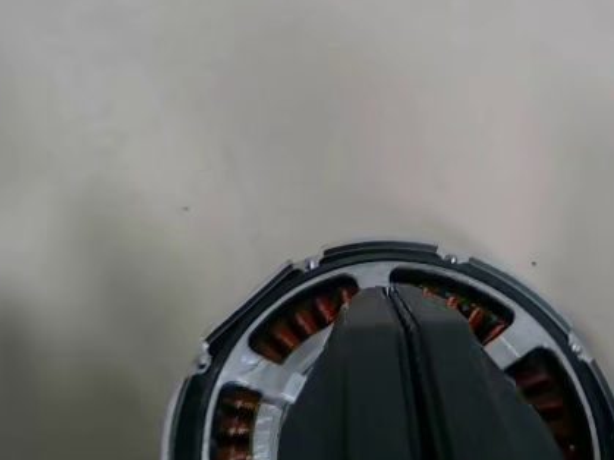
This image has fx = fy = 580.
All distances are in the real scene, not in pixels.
The estimated distance from the spot at x=104, y=173 to the spot at x=317, y=175 is 0.07m.
In camera coordinates, the spot at x=211, y=265 has a depth of 0.17m.
Comparing the spot at x=160, y=208 and the spot at x=474, y=311, the smaller distance from the camera belongs to the spot at x=474, y=311.
The distance from the camera to the spot at x=317, y=175 is 0.18m.
By my estimate, the spot at x=104, y=173 is 0.18m from the camera.
The spot at x=56, y=240 has a depth from the camera of 0.17m.
The spot at x=529, y=362 sits 0.12m from the camera.
